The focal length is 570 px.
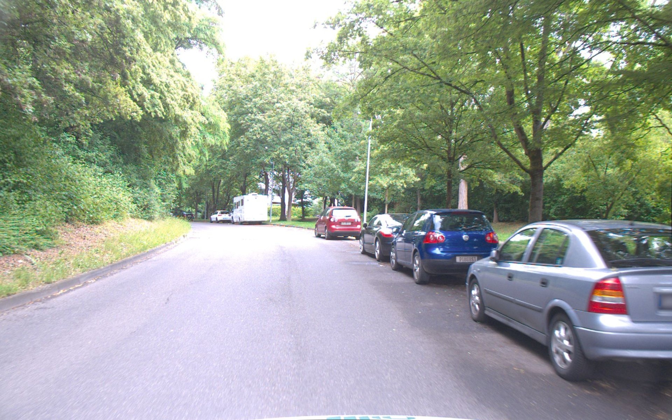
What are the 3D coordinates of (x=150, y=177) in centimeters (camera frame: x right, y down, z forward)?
(-996, -144, 2951)

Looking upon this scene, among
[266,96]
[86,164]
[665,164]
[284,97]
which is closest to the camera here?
[665,164]

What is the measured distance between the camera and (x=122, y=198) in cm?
2154

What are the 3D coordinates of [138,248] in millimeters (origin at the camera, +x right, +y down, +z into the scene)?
(-5989, 1176, 16630)

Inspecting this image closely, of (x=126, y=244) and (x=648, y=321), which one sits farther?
(x=126, y=244)

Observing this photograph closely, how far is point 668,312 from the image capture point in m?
4.70

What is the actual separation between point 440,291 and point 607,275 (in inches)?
231

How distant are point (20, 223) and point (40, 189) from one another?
2.19 metres

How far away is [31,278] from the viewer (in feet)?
31.0

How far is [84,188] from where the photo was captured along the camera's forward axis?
17.9m

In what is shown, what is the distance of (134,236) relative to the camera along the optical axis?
1883 centimetres

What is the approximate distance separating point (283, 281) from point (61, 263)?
4.63m

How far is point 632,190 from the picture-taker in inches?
1039

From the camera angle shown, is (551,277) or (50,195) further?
(50,195)

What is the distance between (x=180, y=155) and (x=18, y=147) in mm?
14012

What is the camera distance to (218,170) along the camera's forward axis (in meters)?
60.5

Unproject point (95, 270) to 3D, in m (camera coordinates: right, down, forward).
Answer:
(-5.24, 1.29, 12.03)

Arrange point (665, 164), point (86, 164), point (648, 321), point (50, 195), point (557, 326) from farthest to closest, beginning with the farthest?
1. point (86, 164)
2. point (665, 164)
3. point (50, 195)
4. point (557, 326)
5. point (648, 321)

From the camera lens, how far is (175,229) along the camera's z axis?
25551mm

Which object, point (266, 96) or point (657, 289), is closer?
point (657, 289)

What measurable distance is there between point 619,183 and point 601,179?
0.88 metres

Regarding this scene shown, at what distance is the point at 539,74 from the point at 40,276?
1118cm

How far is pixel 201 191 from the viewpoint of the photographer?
253 feet
